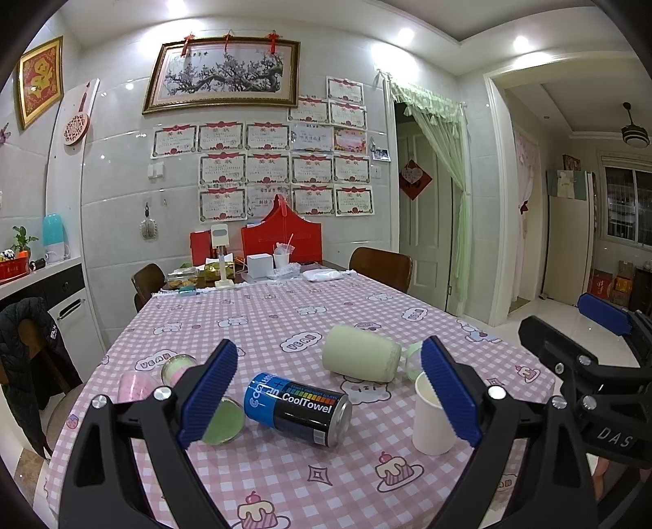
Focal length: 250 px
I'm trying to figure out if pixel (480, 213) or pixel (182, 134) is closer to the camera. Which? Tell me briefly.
Pixel (182, 134) is closer.
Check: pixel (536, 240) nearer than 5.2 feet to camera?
No
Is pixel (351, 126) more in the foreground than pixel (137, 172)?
No
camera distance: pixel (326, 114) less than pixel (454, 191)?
Yes
